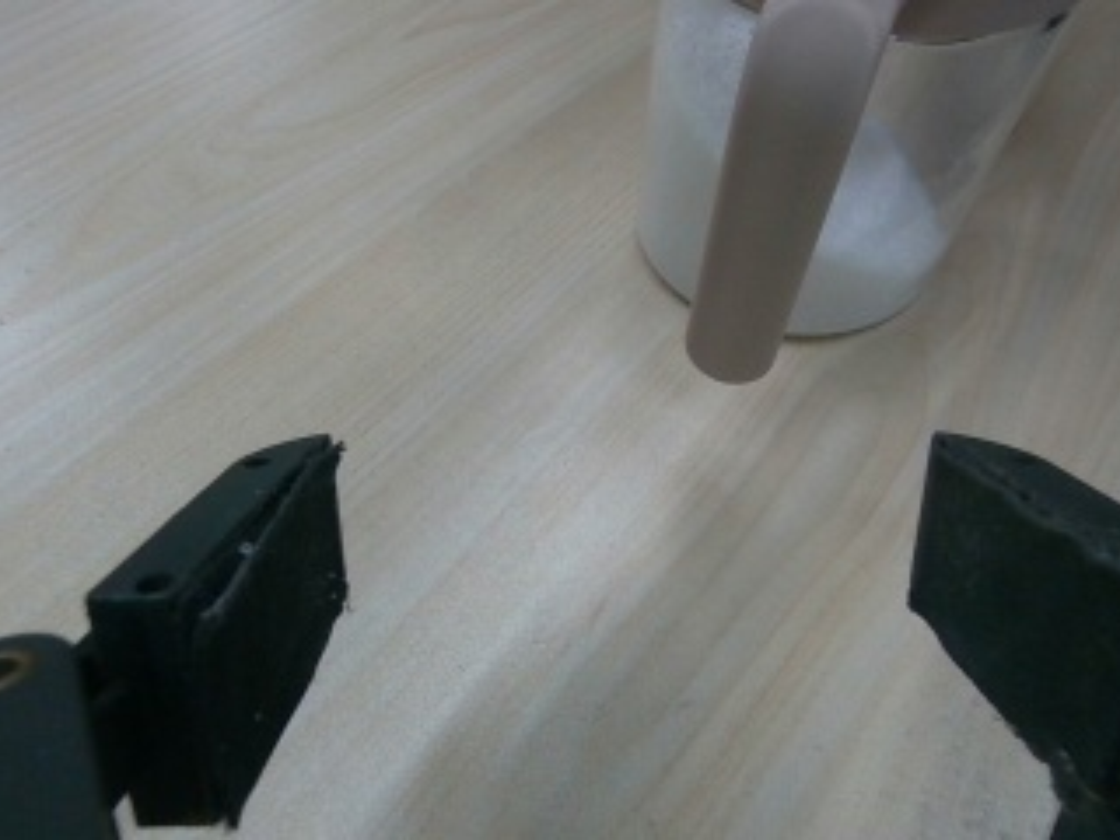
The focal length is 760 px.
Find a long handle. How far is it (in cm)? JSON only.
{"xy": [820, 40], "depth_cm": 10.5}
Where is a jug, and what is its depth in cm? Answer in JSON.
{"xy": [834, 106], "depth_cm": 10.9}
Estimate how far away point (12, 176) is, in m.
0.219
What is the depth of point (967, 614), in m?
0.084
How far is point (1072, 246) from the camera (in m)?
0.210
